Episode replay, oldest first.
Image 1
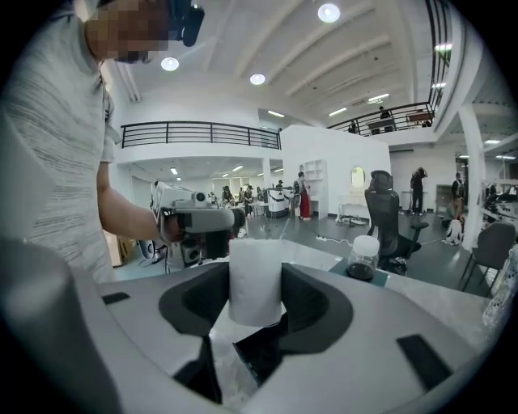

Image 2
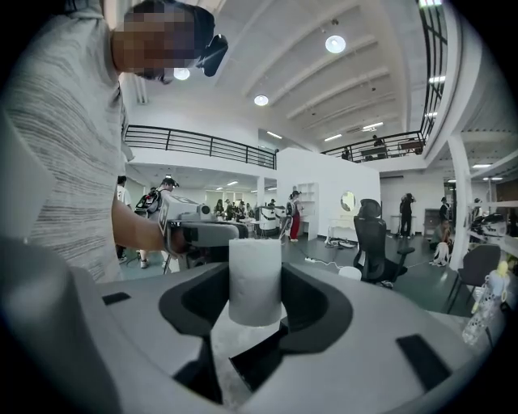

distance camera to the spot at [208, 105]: 3.7 m
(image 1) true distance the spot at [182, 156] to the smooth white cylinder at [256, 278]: 4.4 m
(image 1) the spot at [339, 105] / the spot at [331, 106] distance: 0.4 m
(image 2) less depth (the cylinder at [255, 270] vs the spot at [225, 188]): The cylinder at [255, 270]
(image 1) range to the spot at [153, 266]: 1.5 m
